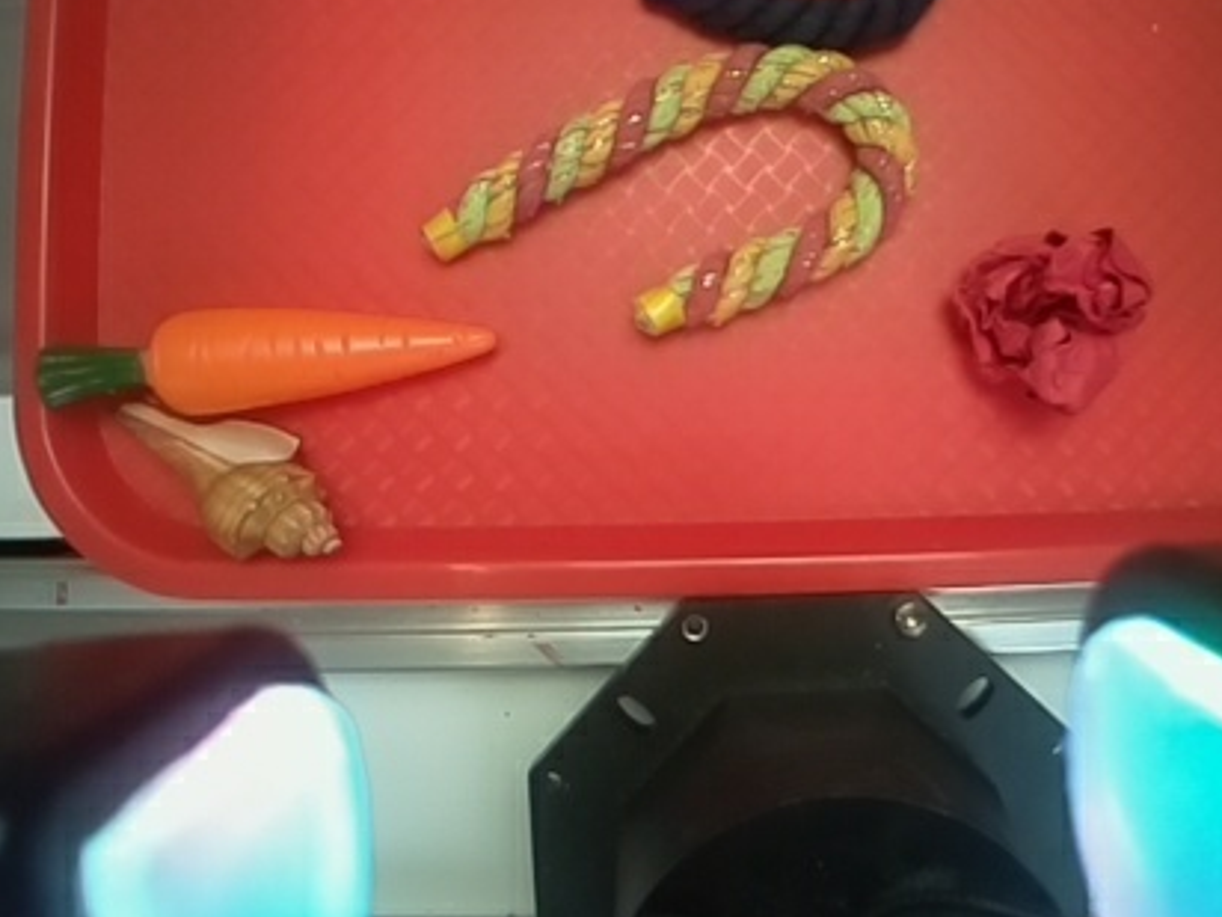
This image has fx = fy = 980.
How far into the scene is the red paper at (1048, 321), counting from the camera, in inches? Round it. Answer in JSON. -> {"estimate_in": 12}
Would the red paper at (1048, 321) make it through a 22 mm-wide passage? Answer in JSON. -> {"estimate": false}
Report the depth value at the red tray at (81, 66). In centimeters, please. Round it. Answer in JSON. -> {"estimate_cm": 30}
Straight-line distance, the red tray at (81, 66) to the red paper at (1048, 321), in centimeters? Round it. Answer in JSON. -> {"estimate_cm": 31}
